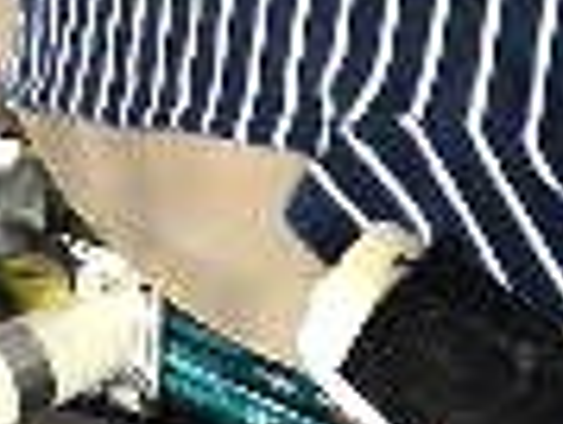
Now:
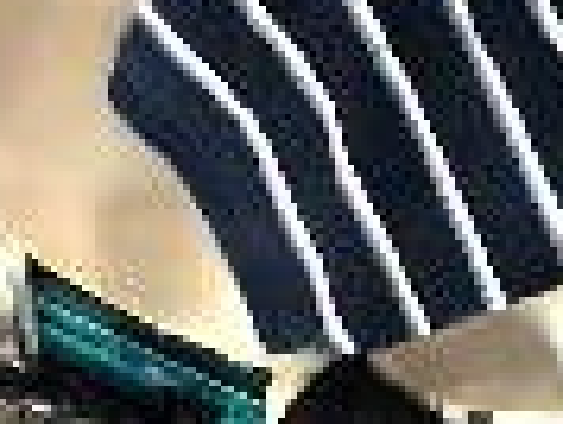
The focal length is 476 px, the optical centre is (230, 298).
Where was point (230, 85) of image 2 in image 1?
[349, 200]
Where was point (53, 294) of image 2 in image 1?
[181, 351]
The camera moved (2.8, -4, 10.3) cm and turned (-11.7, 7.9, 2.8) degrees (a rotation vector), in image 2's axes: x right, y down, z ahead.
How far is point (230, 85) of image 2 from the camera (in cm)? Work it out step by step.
Match in image 1: (349, 200)
Lens distortion: too large to triangulate
Depth ≈ 15.1 cm
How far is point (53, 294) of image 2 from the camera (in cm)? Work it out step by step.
Match in image 1: (181, 351)
Lens distortion: too large to triangulate
Depth ≈ 38.8 cm
